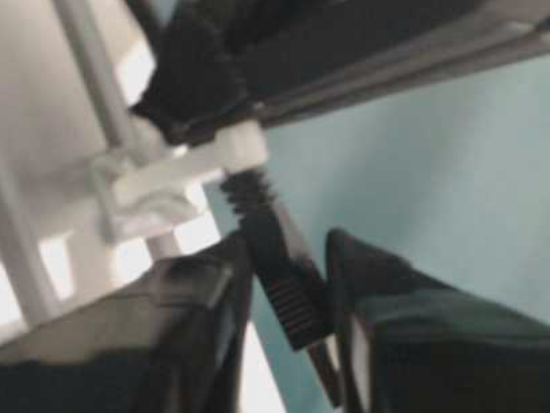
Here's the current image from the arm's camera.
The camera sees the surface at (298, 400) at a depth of 22.5 centimeters.
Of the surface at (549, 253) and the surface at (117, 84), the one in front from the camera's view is the surface at (117, 84).
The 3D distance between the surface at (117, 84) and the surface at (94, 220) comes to 3.1 centimeters.
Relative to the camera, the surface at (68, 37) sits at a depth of 18.4 centimeters.
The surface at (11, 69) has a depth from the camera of 17.2 centimeters.
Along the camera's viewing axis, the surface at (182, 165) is 15.2 centimeters out.
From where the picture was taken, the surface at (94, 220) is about 17.2 centimeters away.
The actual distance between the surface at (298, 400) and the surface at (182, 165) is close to 9.6 centimeters.
